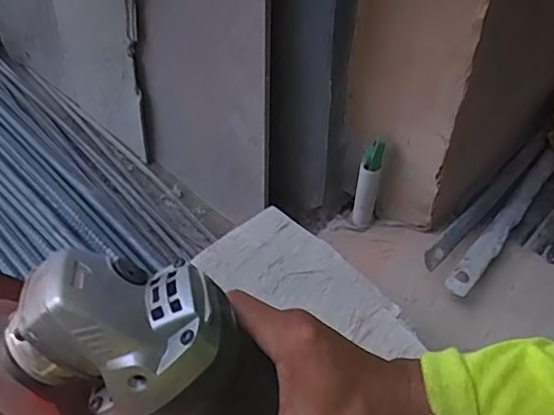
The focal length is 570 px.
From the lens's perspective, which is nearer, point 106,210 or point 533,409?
point 533,409

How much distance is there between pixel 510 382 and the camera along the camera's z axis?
11.95 inches

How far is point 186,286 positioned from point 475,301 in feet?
1.656

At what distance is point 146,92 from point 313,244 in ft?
1.085

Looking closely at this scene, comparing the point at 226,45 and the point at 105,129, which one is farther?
the point at 105,129

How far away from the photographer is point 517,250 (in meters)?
0.705

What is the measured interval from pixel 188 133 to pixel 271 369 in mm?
545

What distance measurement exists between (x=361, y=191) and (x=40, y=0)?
55.3 centimetres

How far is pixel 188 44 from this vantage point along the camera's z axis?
2.234ft

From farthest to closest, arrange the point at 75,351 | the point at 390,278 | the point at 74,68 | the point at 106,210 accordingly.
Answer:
the point at 74,68
the point at 106,210
the point at 390,278
the point at 75,351

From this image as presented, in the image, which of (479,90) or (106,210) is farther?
(479,90)

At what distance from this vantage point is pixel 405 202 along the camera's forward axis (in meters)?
0.712

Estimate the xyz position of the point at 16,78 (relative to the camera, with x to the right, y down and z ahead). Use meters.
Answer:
(-0.459, -0.227, 1.009)

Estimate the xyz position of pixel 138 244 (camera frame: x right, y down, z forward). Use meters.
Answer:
(-0.188, 0.050, 0.770)

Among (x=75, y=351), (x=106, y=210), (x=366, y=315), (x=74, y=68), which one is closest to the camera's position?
(x=75, y=351)

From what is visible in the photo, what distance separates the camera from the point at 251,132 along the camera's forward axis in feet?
2.298

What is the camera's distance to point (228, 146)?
2.475 ft

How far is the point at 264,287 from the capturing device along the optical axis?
65.1cm

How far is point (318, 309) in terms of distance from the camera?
63.1cm

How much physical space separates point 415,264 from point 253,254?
211mm

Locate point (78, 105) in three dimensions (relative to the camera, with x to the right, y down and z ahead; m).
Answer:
(-0.342, -0.177, 0.986)

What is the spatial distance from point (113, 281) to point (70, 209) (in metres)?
0.557

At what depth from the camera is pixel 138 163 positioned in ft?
3.000
